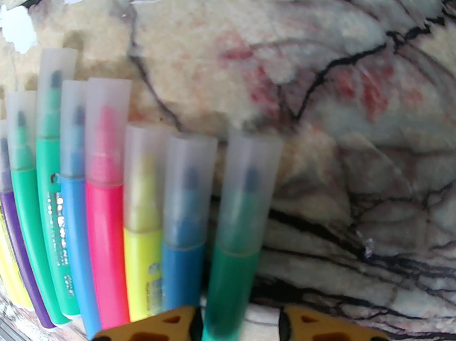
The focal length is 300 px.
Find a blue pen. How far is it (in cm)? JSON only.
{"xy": [191, 154], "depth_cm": 8.6}
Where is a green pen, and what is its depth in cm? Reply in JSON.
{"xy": [21, 102], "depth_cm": 10.2}
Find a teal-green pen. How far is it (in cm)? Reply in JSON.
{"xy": [58, 62], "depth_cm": 9.1}
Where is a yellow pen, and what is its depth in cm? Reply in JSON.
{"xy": [146, 141], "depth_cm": 8.9}
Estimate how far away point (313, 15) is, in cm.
8.1
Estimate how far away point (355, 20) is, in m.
0.08
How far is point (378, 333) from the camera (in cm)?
6.3
